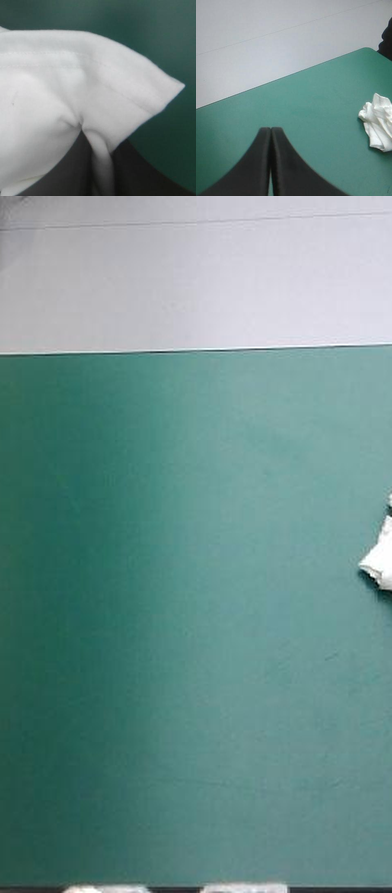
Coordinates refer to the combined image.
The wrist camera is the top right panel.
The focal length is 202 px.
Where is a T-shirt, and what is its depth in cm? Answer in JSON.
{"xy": [384, 127], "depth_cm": 60.7}
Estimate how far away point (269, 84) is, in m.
0.820
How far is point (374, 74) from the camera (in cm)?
82.9
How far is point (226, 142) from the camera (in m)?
0.640
